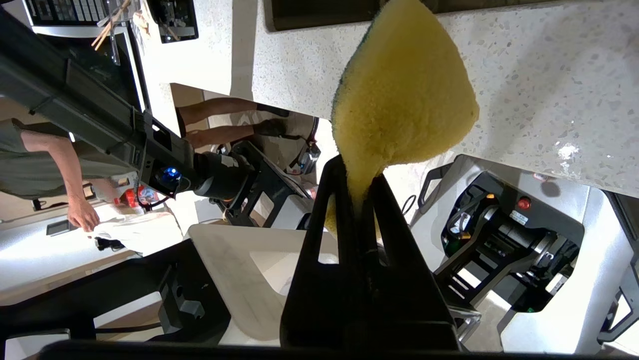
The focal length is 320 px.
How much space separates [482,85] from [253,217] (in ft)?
1.585

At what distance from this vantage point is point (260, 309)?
25.1 cm

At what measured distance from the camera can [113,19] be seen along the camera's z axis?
102.6 centimetres

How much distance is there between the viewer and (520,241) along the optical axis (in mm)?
868

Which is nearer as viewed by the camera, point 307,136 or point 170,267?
point 170,267

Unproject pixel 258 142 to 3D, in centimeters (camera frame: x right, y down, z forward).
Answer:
(-46.5, -28.0, 241.7)

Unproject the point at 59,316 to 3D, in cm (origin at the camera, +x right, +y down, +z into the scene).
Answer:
(-19.3, 10.1, 23.6)

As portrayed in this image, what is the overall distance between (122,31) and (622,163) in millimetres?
1351

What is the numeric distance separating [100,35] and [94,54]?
0.396ft

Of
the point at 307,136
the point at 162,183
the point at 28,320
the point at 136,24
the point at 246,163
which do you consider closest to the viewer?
the point at 28,320

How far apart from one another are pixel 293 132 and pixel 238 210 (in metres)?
1.574

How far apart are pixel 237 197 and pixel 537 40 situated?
534 mm

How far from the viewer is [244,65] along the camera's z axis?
1.739 feet

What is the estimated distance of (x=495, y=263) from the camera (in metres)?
0.868

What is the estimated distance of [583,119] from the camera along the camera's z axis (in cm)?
18.3

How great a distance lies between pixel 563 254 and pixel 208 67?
1011 mm

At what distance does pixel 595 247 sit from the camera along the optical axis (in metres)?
0.711

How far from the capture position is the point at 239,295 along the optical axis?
253 millimetres

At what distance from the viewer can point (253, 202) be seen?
617mm

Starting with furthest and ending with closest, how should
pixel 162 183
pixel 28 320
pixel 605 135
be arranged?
pixel 162 183 → pixel 28 320 → pixel 605 135

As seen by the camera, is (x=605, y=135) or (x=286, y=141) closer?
(x=605, y=135)

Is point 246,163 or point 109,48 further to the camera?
point 109,48

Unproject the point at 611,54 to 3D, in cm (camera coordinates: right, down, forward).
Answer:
(15.1, -6.5, 16.7)
